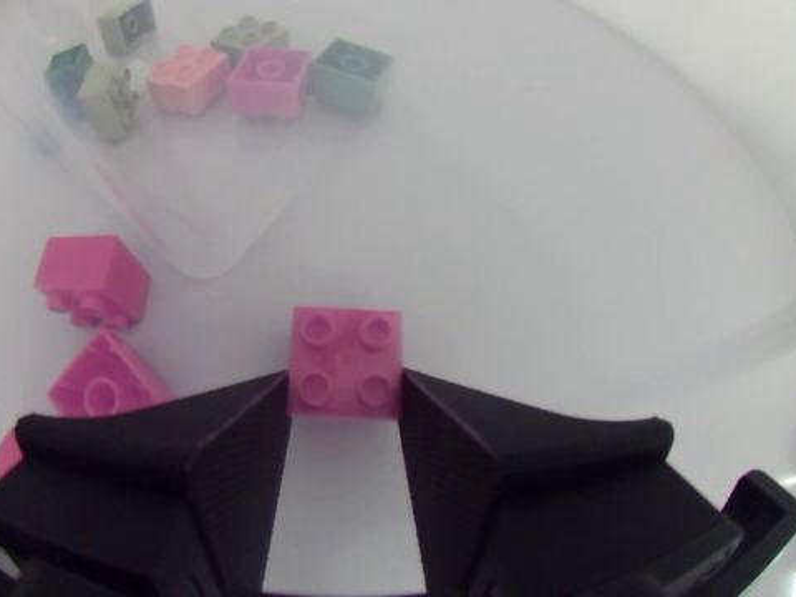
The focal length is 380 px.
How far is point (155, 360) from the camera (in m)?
0.116
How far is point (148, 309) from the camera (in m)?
0.123
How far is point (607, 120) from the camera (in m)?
0.205
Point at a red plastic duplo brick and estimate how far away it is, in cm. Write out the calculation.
Location: (345, 352)
Edge pixels: (289, 360), (401, 364)
Apparent size = sqrt((401 - 289)**2 + (364 - 360)**2) = 112 px
Actual size ~ 3.0 cm
Depth = focal length * actual size / apparent size = 380 * 3.0 / 112 = 10.2 cm
